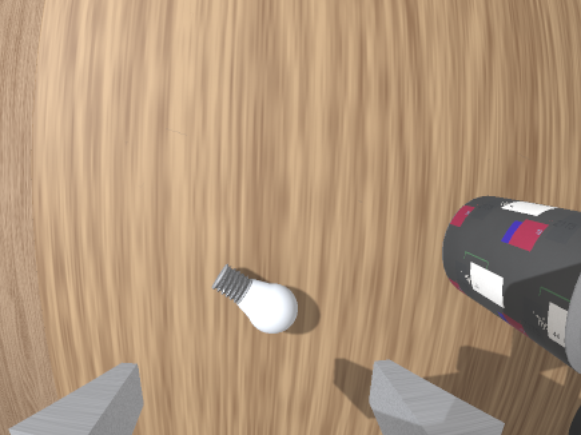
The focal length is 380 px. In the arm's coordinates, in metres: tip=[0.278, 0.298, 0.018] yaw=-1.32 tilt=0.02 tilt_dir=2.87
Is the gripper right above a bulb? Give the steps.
Bulb: pixel (259, 300)
Where the gripper would land: (256, 296)
Error right in the image ≈ 0.001 m
Error up in the image ≈ -0.002 m
Image right, in the arm's axes = (cos(yaw), sin(yaw)) = (cos(-1.32), sin(-1.32)) = (0.248, -0.969)
Image up, in the arm's axes = (-sin(yaw), cos(yaw)) = (0.969, 0.248)
Move = error right × image right + error up × image up = 0.001 × (0.248, -0.969) + (-0.002) × (0.969, 0.248) = (-0.002, -0.001) m
Goal = tip + move = (0.278, 0.298) + (-0.002, -0.001) = (0.276, 0.297) m
Distance to move = √((-0.002)² + (-0.001)²) = 0.002 m
Lined up (within 0.02 m)? 0.002 < 0.02, so yes
